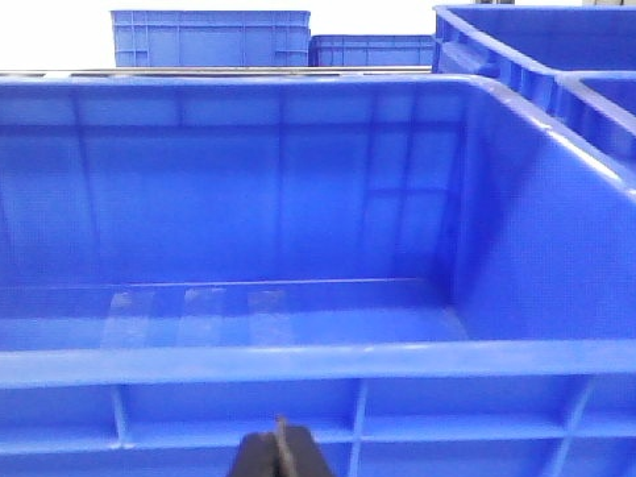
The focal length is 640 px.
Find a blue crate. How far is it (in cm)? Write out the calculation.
Position in the image: (150, 38)
Opposite edges: (115, 38), (308, 38)
Size in pixels = 308 − 115 = 193 px
Actual size ≈ 31.8 cm
Distance = focal length × actual size / size in pixels = 640 × 31.8 / 193 = 105.5 cm
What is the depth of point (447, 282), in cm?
46.1
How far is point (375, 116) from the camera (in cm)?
41.9
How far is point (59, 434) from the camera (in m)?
0.178
